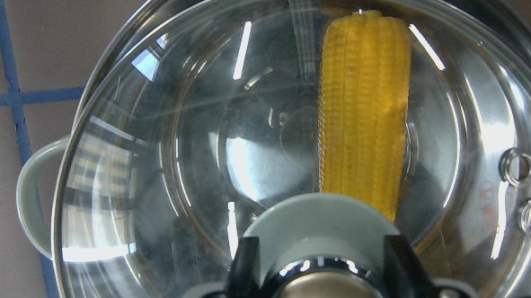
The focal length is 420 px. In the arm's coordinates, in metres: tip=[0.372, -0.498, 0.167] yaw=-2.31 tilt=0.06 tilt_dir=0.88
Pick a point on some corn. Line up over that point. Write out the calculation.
Corn: pixel (366, 55)
Where the gripper would land: (321, 258)
Offset right in the picture ≈ 0.025 m
Offset up in the picture ≈ 0.080 m
Picture right, in the arm's axes = (cos(yaw), sin(yaw)) = (cos(-2.31), sin(-2.31)) = (-0.674, -0.739)
Picture up, in the arm's axes = (-sin(yaw), cos(yaw)) = (0.739, -0.674)
Move = offset right × picture right + offset up × picture up = 0.025 × (-0.674, -0.739) + 0.080 × (0.739, -0.674) = (0.042, -0.072) m
Goal = tip + move = (0.372, -0.498) + (0.042, -0.072) = (0.414, -0.570) m
Distance to move = √(0.042² + (-0.072)²) = 0.083 m
Lined up already (within 0.02 m)? 0.083 ≥ 0.02, so no
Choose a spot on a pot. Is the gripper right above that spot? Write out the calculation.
Pot: pixel (194, 135)
Where the gripper would land: (321, 258)
Offset right in the picture ≈ -0.079 m
Offset up in the picture ≈ 0.031 m
Picture right, in the arm's axes = (cos(yaw), sin(yaw)) = (cos(-2.31), sin(-2.31)) = (-0.674, -0.739)
Picture up, in the arm's axes = (-sin(yaw), cos(yaw)) = (0.739, -0.674)
Move = offset right × picture right + offset up × picture up = -0.079 × (-0.674, -0.739) + 0.031 × (0.739, -0.674) = (0.076, 0.037) m
Goal = tip + move = (0.372, -0.498) + (0.076, 0.037) = (0.448, -0.461) m
Distance to move = √(0.076² + 0.037²) = 0.085 m
Lined up (within 0.02 m)? 0.085 ≥ 0.02, so no
